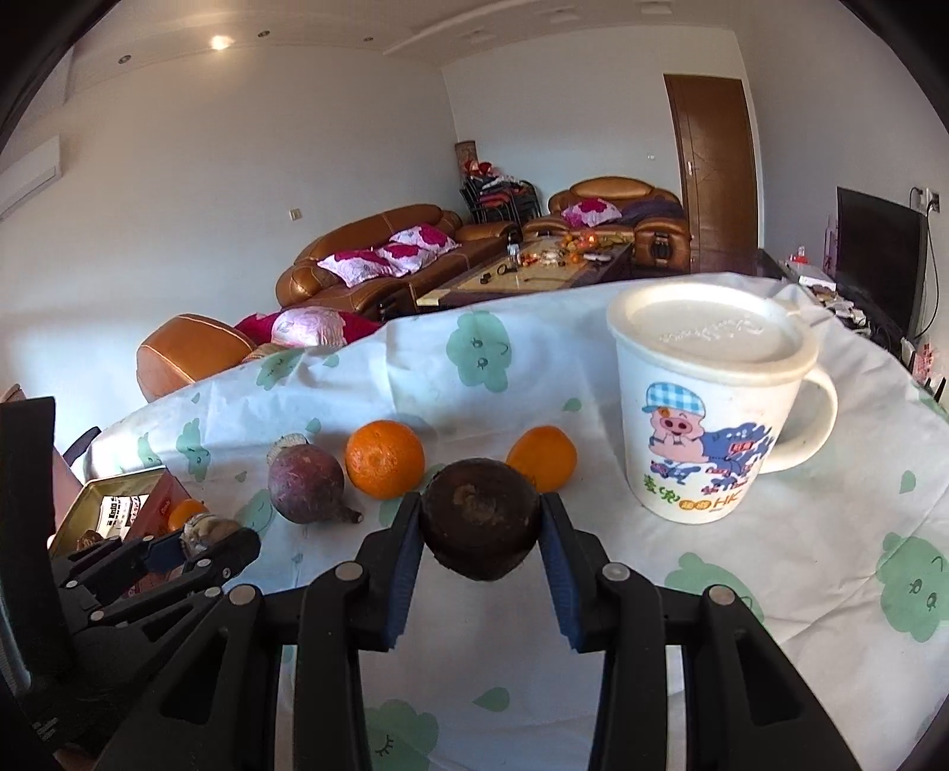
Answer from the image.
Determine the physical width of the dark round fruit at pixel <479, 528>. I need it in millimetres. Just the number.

37

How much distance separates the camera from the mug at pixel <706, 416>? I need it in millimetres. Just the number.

113

